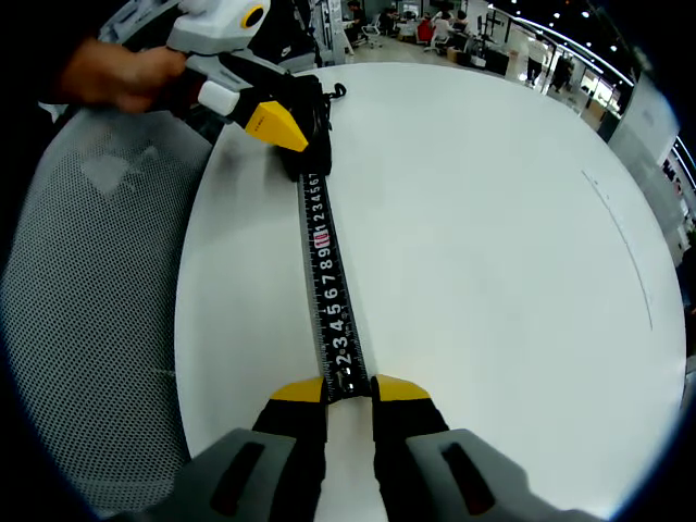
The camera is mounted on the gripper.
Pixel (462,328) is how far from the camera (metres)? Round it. 0.14 metres
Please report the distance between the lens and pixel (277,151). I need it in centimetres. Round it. 22 centimetres
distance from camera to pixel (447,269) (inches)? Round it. 6 inches
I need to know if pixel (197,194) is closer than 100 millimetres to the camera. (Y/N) N
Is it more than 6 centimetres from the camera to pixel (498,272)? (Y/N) Y
